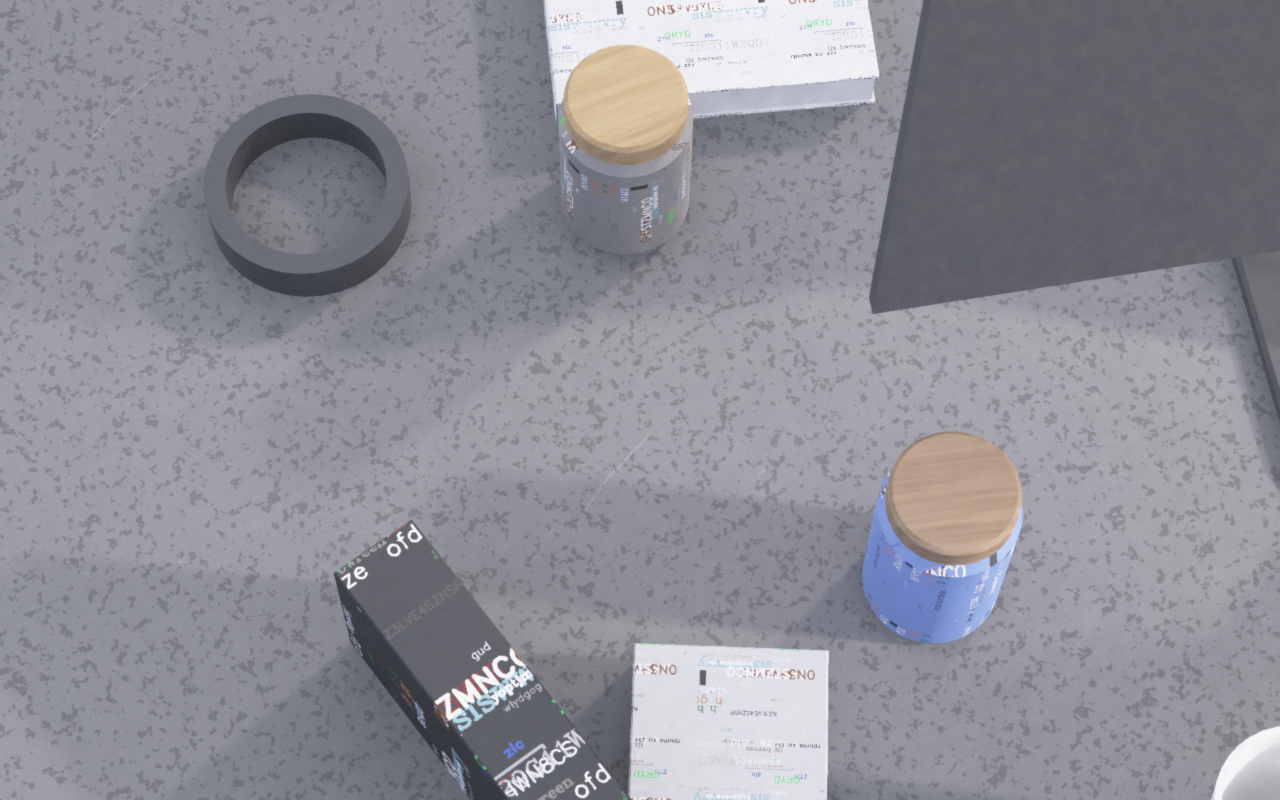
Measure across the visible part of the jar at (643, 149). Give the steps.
Physical span ≈ 5.9 cm
Endpoints: (560, 149), (691, 149)
Apparent span = 691 − 560 = 131 px
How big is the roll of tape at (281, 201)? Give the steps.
Physical span ≈ 9.5 cm
Endpoints: (210, 219), (407, 170)
Apparent span = √((407 − 210)² + (219 − 170)²) = 203 px
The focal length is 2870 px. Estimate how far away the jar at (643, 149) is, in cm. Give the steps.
Distance = focal length × physical span ÷ apparent span = 2870 × 5.9 ÷ 131 = 129.3 cm
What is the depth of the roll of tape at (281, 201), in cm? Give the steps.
Distance = focal length × physical span ÷ apparent span = 2870 × 9.5 ÷ 203 = 134.3 cm
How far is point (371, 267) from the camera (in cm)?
135.2
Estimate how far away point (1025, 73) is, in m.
1.054
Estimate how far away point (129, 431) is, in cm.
132.5
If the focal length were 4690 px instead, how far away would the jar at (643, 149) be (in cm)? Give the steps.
Distance = focal length × physical span ÷ apparent span = 4690 × 5.9 ÷ 131 = 211.2 cm
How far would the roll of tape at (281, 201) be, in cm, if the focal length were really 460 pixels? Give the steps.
Distance = focal length × physical span ÷ apparent span = 460 × 9.5 ÷ 203 = 21.5 cm
